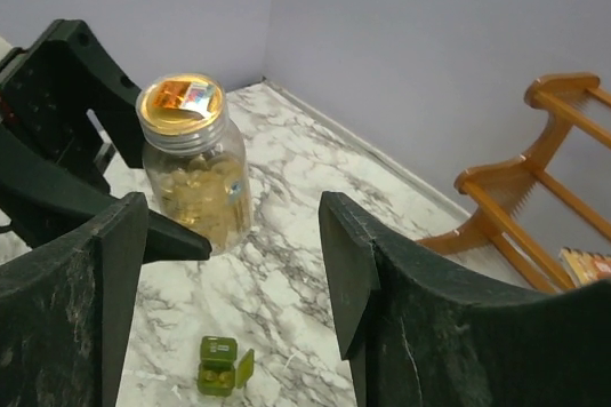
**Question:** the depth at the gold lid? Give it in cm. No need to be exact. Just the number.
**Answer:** 19

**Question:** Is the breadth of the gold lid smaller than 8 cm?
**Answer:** Yep

